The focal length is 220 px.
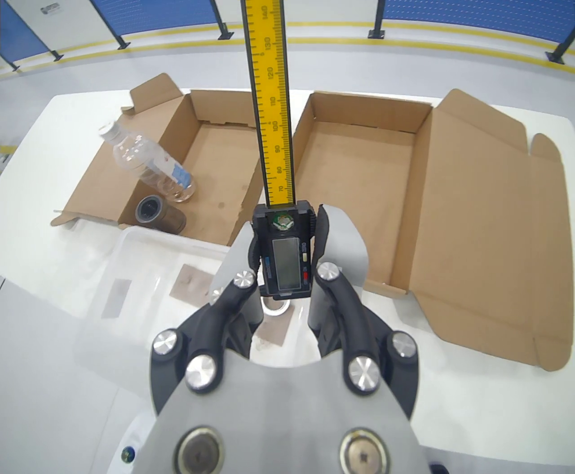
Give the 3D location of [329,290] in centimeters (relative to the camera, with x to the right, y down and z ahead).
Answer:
(1.6, 2.3, 8.0)

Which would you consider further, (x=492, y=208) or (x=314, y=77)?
(x=314, y=77)

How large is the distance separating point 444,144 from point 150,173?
46.5 centimetres

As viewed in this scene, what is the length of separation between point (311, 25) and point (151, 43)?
180.5 centimetres

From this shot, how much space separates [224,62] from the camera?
6.298ft

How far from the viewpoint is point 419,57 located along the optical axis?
5.105 feet

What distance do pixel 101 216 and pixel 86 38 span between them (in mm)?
4055

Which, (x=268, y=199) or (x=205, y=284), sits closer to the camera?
(x=268, y=199)

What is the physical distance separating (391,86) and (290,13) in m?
1.202

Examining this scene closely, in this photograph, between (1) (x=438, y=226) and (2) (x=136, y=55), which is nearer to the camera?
(1) (x=438, y=226)

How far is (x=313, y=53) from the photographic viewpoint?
1757mm

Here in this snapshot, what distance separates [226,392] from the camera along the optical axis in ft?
0.178

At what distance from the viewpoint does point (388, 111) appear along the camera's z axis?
379 mm

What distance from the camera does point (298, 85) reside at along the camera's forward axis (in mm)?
1642

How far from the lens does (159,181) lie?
36.3 cm

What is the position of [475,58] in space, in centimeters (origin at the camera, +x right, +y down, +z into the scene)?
(142.6, -128.0, 147.9)

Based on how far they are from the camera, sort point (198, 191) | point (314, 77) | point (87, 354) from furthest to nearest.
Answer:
point (314, 77) > point (198, 191) > point (87, 354)

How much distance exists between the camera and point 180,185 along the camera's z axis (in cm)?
39.7

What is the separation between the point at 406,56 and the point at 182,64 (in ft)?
6.646

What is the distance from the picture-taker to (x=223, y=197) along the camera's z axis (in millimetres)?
422

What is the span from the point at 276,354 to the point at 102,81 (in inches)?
131.99

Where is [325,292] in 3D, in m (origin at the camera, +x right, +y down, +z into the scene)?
(0.014, 0.024, 0.081)

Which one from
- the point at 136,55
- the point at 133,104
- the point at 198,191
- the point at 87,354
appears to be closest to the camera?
the point at 87,354
